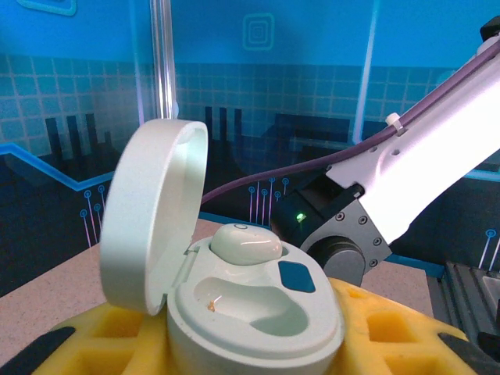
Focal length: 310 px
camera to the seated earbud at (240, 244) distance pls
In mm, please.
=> approximately 83 millimetres
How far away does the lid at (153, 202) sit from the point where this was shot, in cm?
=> approximately 5.0 centimetres
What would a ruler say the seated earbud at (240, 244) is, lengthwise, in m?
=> approximately 0.020 metres
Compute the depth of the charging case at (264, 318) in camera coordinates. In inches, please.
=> approximately 2.6 inches
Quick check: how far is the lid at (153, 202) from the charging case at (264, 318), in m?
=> approximately 0.036 metres
